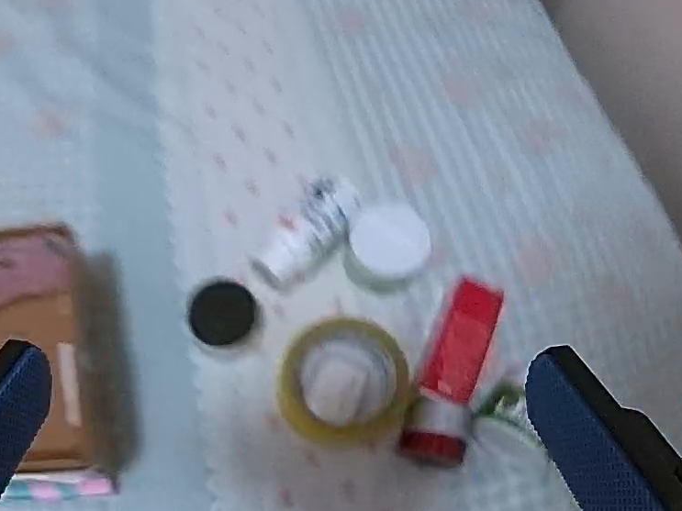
If I want to set a napkin beside the red tube on the side facing the black lid, which side of the red tube is that in the image, left or right?
left
If the tape roll slid into the black lid, which way would the black lid get knocked from the camera's view, left or right?
left
Sweeping your gaze from the left side of the picture, which of the red tube or the tape roll would you notice later?
the red tube
With y growing downward, would a filter keeping objects whose y is smaller than the y of the tape roll keep the small white bottle at x=305, y=231?
yes
